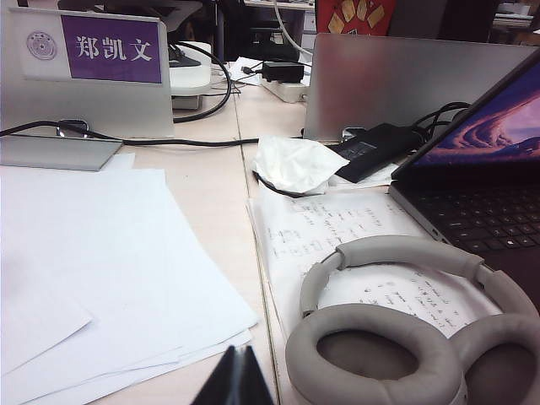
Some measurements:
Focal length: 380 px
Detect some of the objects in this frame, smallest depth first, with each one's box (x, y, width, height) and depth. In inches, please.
gray headphones: [286, 235, 254, 170]; 9.0 in
white paper sheet: [28, 331, 223, 74]; 9.4 in
white paper sheet: [1, 263, 91, 112]; 11.2 in
white paper sheet: [1, 168, 255, 237]; 14.5 in
white paper sheet: [250, 186, 250, 151]; 15.5 in
crumpled white tissue: [252, 135, 97, 59]; 18.3 in
open laptop: [389, 50, 151, 259]; 18.7 in
white paper sheet: [101, 154, 34, 17]; 20.3 in
purple name plate: [62, 15, 100, 69]; 20.3 in
white paper sheet: [326, 164, 72, 29]; 20.9 in
black power adapter: [328, 123, 96, 59]; 21.5 in
open laptop: [304, 34, 229, 109]; 23.4 in
black cable: [411, 102, 59, 25]; 24.6 in
black power adapter: [262, 62, 42, 21]; 32.6 in
white paper sheet: [230, 57, 32, 28]; 39.1 in

